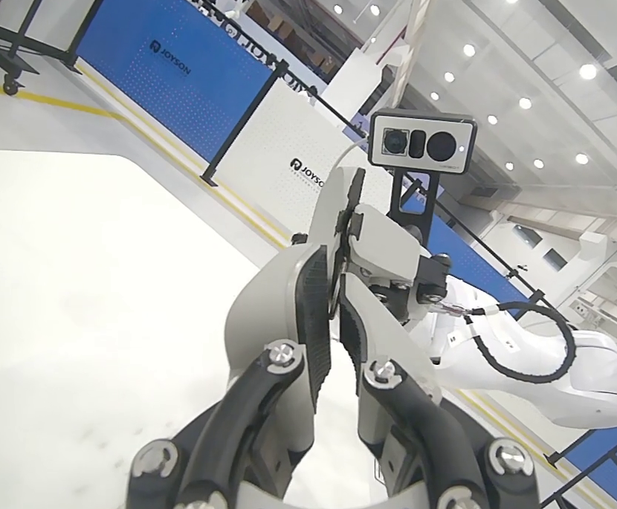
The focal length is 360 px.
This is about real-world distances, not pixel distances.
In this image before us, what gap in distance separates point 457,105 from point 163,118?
5.801 meters

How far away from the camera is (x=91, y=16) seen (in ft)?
9.496

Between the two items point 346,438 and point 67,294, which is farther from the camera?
point 346,438

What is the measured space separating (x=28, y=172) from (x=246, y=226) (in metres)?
2.496

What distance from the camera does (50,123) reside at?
2.072m

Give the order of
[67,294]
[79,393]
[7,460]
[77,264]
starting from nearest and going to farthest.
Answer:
[7,460] < [79,393] < [67,294] < [77,264]

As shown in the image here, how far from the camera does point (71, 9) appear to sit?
2.727 metres

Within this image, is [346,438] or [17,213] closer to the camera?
[17,213]

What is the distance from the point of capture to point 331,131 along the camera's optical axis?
9.507 ft

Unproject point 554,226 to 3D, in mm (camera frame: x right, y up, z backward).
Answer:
(4283, 515, -5799)

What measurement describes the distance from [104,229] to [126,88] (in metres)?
3.106

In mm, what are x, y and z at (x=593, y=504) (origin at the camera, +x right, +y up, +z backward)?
(2929, -2578, -3044)

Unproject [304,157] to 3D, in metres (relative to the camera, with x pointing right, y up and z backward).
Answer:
(-0.029, 0.782, -2.964)

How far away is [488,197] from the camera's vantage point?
6922 mm

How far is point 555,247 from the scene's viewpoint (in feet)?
18.617

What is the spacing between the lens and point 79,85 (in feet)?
9.182

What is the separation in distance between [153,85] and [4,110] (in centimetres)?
131.4

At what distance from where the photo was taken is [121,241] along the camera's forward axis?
456mm

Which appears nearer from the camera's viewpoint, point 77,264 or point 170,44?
point 77,264

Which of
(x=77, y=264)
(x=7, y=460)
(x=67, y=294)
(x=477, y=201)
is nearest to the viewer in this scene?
(x=7, y=460)

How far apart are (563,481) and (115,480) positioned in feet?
14.335

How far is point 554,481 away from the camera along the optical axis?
9.322ft

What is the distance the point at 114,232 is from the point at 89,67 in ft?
11.057
